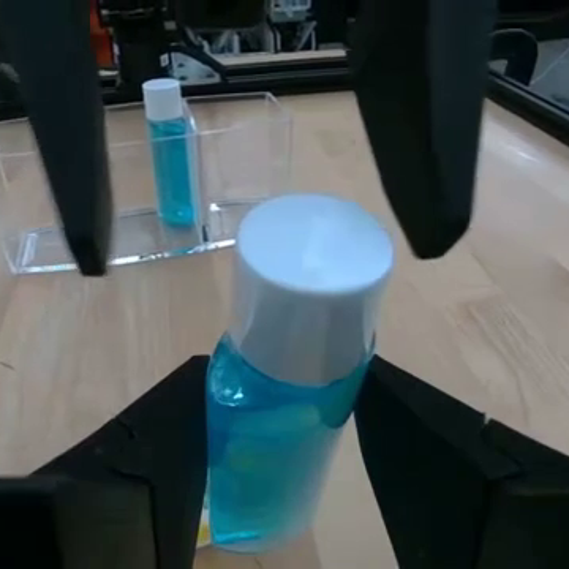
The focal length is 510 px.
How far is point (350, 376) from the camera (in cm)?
8.2
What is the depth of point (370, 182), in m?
0.401
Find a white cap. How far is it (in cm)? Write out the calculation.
Location: (315, 250)
Edges: (289, 380), (325, 197)
Size in the image = sqrt((325 - 289)**2 + (380 - 197)**2) = 187 px
Physical size ~ 2.8 cm
Distance = focal length * physical size / size in the image = 510 * 2.8 / 187 = 7.6 cm
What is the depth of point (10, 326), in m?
0.282
